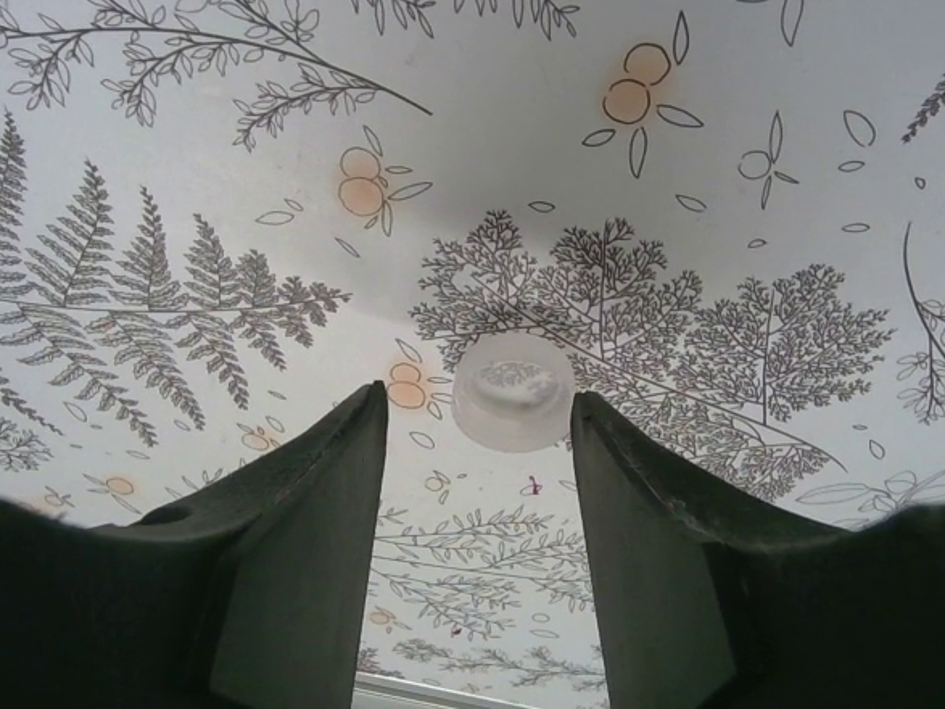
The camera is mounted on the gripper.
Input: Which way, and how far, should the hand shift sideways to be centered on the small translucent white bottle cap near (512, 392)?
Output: right: 0.4 inches
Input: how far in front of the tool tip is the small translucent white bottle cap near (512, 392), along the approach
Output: 0.6 inches
